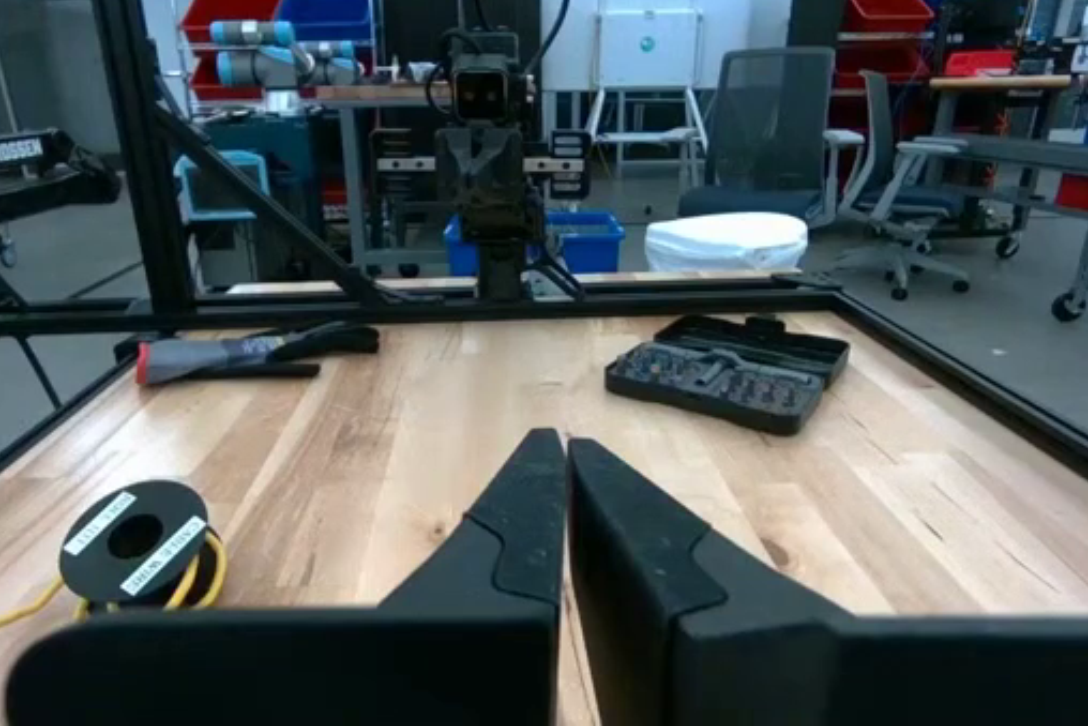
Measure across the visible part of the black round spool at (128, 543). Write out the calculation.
Real size ≈ 6.8 cm
Edge pixels: (62, 545), (205, 542)
Size in pixels = √((205 − 62)² + (545 − 542)²) = 143 px
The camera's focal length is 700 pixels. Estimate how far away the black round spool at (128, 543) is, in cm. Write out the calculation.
Depth = focal length × real size ÷ size in pixels = 700 × 6.8 ÷ 143 = 33.3 cm
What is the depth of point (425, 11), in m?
3.746
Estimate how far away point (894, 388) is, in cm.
57.1
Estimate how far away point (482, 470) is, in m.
0.469
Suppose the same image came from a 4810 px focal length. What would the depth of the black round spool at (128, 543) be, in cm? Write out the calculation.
Depth = focal length × real size ÷ size in pixels = 4810 × 6.8 ÷ 143 = 228.7 cm
